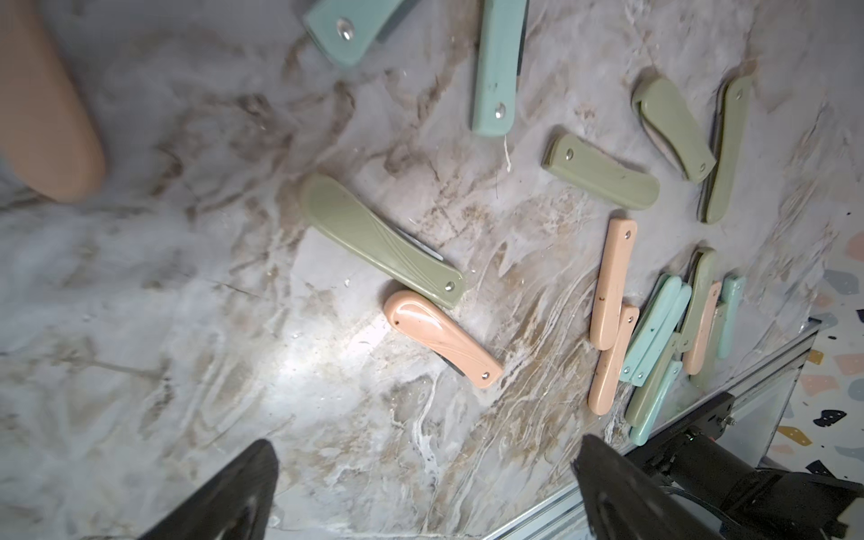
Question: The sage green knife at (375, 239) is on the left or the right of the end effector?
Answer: left

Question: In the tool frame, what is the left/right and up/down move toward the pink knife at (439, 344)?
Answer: right by 0.8 centimetres; down by 2.5 centimetres

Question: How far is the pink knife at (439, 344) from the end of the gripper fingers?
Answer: approximately 8.6 centimetres

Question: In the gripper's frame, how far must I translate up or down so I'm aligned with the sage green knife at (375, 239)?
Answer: up by 3.9 centimetres

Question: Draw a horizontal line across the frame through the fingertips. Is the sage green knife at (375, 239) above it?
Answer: yes

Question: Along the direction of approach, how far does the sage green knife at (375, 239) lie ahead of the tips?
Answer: approximately 7.6 centimetres

